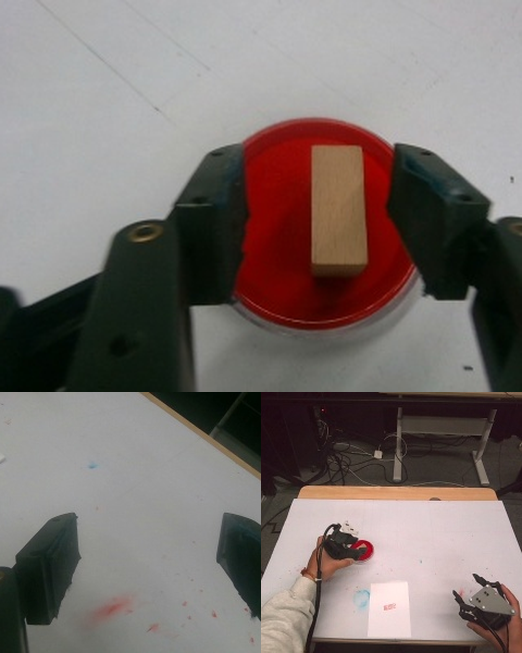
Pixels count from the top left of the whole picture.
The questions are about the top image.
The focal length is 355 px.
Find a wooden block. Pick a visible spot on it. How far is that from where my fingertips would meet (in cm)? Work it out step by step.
Where the fingertips would meet: at (316, 180), depth ≈ 10.8 cm
Wooden block: at (338, 209), depth ≈ 9.8 cm
Ahead = object depth - fingertip depth = 9.8 - 10.8 = -1.0 cm
Right of the fingertips ≈ 0.6 cm
Down from the fingertips ≈ 0.8 cm
Straight-line distance = √(ahead² + right² + down²) = √((-1.0)² + 0.6² + 0.8²) = 1.4 cm
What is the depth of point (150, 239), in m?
0.07
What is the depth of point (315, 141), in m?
0.14
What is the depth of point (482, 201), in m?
0.07
